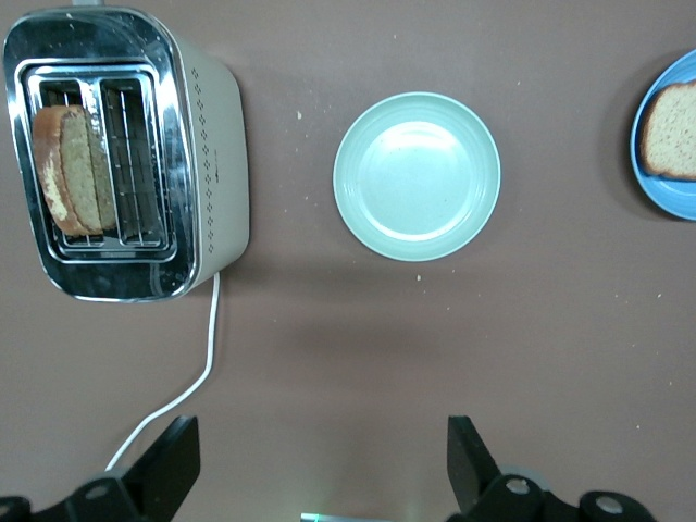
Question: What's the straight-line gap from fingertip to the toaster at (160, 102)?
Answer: 0.304 meters, roughly.

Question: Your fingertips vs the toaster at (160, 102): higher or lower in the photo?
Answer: In the photo, the fingertips appear lower than the toaster at (160, 102).

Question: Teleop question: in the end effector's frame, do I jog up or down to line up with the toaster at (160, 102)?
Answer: The gripper should go up.

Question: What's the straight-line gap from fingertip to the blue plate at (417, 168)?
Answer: 0.406 meters, roughly.

